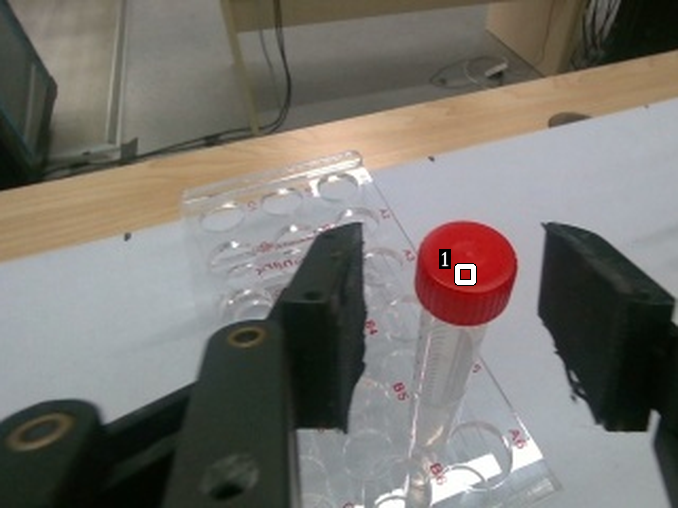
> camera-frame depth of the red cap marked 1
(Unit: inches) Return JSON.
{"value_in": 3.6}
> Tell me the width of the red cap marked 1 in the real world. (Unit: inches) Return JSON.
{"value_in": 0.8}
